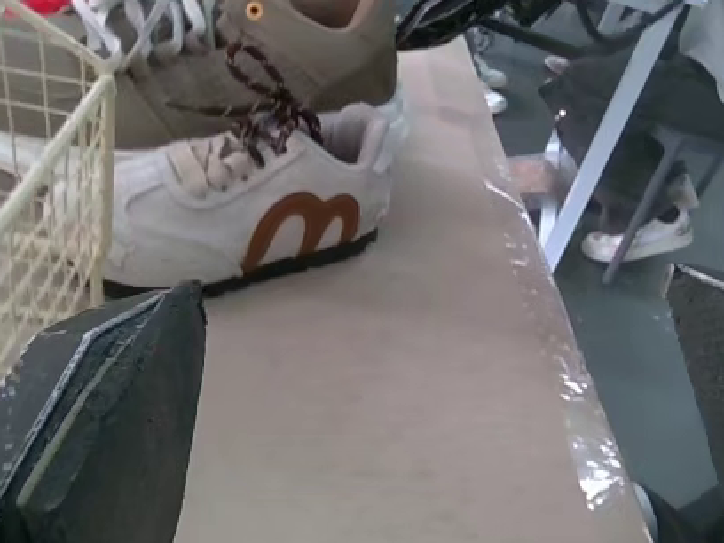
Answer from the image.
- distance camera pixel (x=480, y=299)
(in inches) No need to be exact. Write numbers in words.
- fourteen inches
- Say which is nearer to the lens: pixel (x=84, y=18) or pixel (x=487, y=215).
- pixel (x=84, y=18)
- How far from the camera would you say pixel (x=453, y=110) is in inches? No need to be exact. Write numbers in words.
- twenty inches
- How far is pixel (x=291, y=197) from me, looking through this camera in inches? No need to be exact. Write numbers in words.
- twelve inches
- Say the depth of pixel (x=398, y=520). (in inches) No need to be exact. Write numbers in words.
- ten inches
- If you stretched a string from pixel (x=480, y=299) straight to pixel (x=424, y=417), how long would it be in inches? No need to be exact. Write numbers in words.
- three inches
- Distance of pixel (x=424, y=417) from the lens in inches? No need to be exact. Write numbers in words.
- eleven inches
